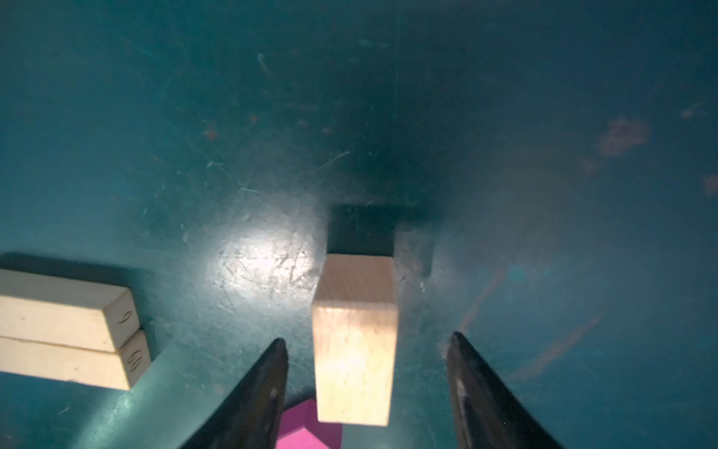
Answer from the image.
Input: Using a depth slice that isolates whichever of the magenta painted cube at (303, 432) and the tan oblong block at (355, 311) is nearer, would the slice contain the tan oblong block at (355, 311)?
1) no
2) yes
Output: 2
Input: With only the camera's flash as light, would the tan oblong block at (355, 311) receive less flash light than the magenta painted cube at (303, 432)?
1) yes
2) no
Output: 2
